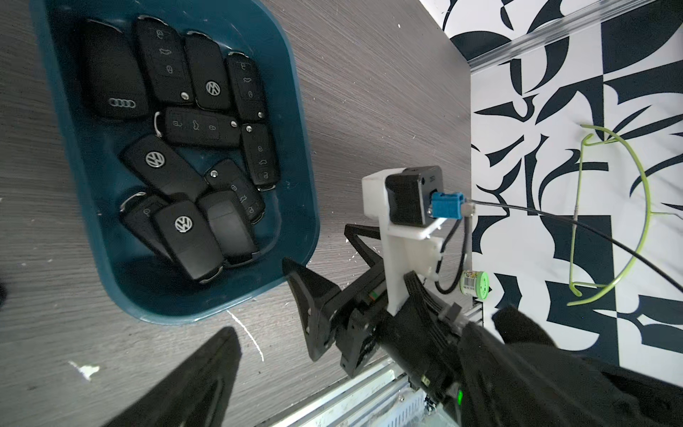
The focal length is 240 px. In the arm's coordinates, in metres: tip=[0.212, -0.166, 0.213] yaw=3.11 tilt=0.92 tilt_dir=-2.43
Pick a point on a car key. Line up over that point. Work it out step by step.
Car key: pixel (148, 156)
Where the gripper would land: (221, 282)
Gap right in the image ≈ -0.055 m
Gap up in the image ≈ 0.097 m
Image right, in the arm's axes = (cos(yaw), sin(yaw)) = (cos(3.11), sin(3.11)) = (-1.000, 0.032)
Image up, in the arm's axes = (-sin(yaw), cos(yaw)) = (-0.032, -1.000)
Move = gap right * image right + gap up * image up = -0.055 * (-1.000, 0.032) + 0.097 * (-0.032, -1.000) = (0.052, -0.099) m
New position = tip + move = (0.212, -0.166) + (0.052, -0.099) = (0.264, -0.265) m
Length of the move = sqrt(0.052^2 + (-0.099)^2) = 0.112 m
Lined up before the move (within 0.02 m)? 0.112 >= 0.02, so no
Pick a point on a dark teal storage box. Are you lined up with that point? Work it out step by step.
Dark teal storage box: pixel (153, 292)
Where the gripper would land: (221, 282)
Gap right in the image ≈ -0.047 m
Gap up in the image ≈ 0.000 m
Image right, in the arm's axes = (cos(yaw), sin(yaw)) = (cos(3.11), sin(3.11)) = (-1.000, 0.032)
Image up, in the arm's axes = (-sin(yaw), cos(yaw)) = (-0.032, -1.000)
Move = gap right * image right + gap up * image up = -0.047 * (-1.000, 0.032) + 0.000 * (-0.032, -1.000) = (0.047, -0.002) m
New position = tip + move = (0.212, -0.166) + (0.047, -0.002) = (0.259, -0.168) m
Length of the move = sqrt(0.047^2 + (-0.002)^2) = 0.047 m
Lined up (within 0.02 m)? 0.047 >= 0.02, so no
